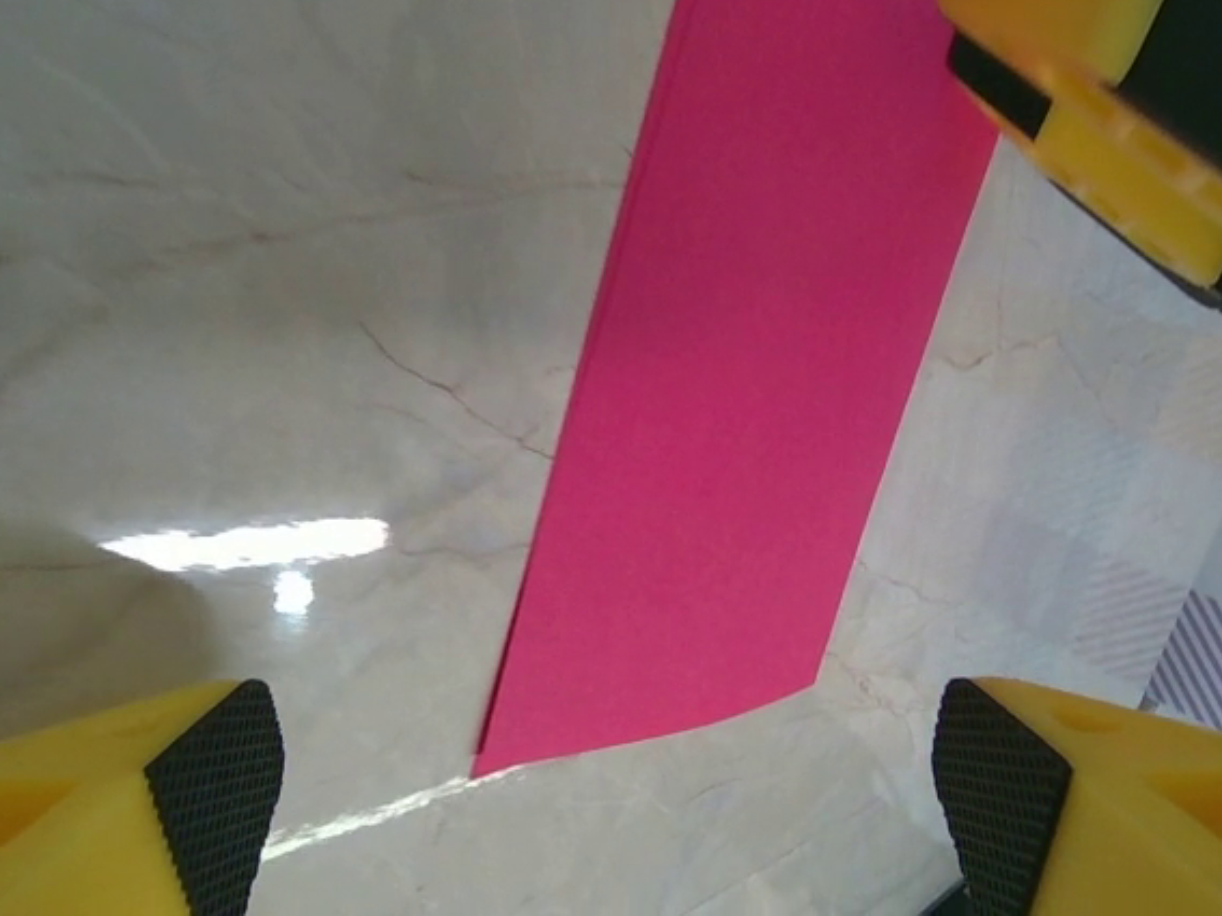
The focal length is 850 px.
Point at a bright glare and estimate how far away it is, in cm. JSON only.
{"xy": [335, 537], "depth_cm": 10.2}
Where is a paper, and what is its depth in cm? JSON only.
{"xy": [813, 156], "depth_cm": 13.7}
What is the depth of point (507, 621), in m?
0.127
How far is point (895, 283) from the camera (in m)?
0.168
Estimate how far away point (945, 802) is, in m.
0.092
